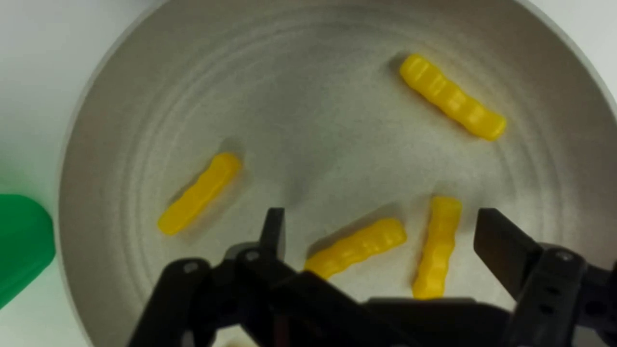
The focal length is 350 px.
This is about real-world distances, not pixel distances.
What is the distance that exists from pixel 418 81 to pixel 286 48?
0.062 metres

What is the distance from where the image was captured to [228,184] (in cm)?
18.3

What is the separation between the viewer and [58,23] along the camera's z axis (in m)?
0.185

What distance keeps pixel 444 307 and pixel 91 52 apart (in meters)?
0.203

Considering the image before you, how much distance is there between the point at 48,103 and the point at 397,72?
0.611 feet

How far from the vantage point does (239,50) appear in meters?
0.167

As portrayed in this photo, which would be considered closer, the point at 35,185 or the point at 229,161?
the point at 229,161

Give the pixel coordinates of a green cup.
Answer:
(23, 245)

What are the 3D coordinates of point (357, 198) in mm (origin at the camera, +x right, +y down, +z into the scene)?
(24, 12, 178)

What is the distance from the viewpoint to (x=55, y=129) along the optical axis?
196 millimetres

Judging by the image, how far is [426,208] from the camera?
0.175 meters

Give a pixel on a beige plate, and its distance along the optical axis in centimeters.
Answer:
[313,121], 17.3 centimeters

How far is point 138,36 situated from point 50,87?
0.083 metres

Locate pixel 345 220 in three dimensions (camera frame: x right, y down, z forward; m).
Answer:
(0.018, 0.024, 0.181)

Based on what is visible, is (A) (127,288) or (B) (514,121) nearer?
(B) (514,121)

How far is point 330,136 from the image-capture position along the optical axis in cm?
17.4

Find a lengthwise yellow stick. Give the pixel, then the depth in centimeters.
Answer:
(437, 246), 17.1 centimeters

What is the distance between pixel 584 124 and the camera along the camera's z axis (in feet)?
0.460

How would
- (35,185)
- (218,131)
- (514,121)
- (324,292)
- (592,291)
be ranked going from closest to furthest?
(324,292) → (592,291) → (514,121) → (218,131) → (35,185)

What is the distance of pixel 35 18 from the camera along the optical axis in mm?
186

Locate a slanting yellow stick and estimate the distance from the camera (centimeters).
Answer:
(356, 246), 17.4 centimeters
